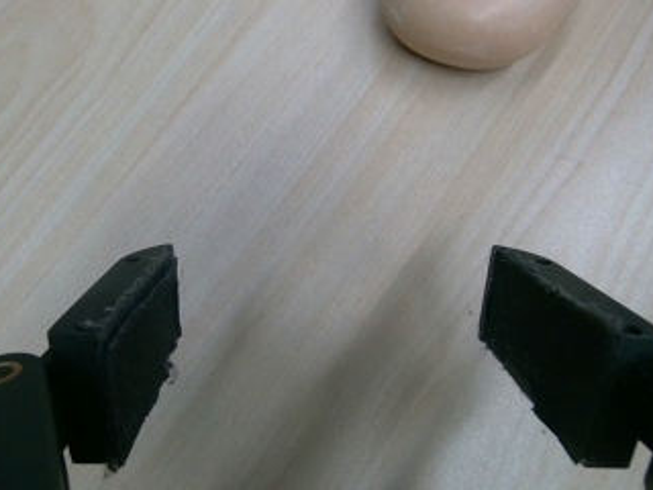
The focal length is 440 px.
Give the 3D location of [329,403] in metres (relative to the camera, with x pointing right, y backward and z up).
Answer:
(0.001, -0.125, -0.045)

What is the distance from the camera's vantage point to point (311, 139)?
14.1 centimetres

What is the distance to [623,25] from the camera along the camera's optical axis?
0.500 ft

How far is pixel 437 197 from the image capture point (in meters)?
0.14

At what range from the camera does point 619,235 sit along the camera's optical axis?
137 millimetres

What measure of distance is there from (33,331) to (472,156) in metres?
0.14

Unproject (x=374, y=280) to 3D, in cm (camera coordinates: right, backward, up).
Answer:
(1.4, -13.3, -1.1)

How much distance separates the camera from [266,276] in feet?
0.43

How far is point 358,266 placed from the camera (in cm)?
13.3

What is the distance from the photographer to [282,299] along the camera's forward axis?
0.13 meters

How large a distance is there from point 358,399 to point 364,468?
1.8cm

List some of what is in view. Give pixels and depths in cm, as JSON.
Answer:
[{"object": "bar", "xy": [476, 31], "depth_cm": 12.7}]

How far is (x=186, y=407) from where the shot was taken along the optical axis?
12.4 centimetres

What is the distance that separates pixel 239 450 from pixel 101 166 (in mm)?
97

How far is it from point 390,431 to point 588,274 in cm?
7.3

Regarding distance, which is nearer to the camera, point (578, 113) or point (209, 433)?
point (209, 433)
